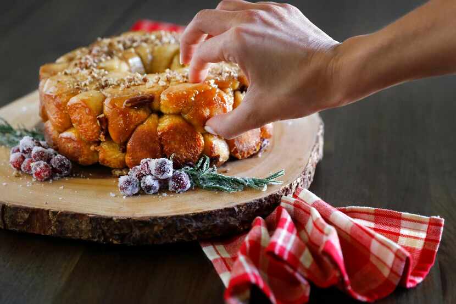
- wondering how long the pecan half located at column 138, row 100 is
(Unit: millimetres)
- 28 millimetres
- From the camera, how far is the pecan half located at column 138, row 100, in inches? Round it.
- 31 inches
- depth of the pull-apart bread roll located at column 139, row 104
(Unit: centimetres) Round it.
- 78 centimetres
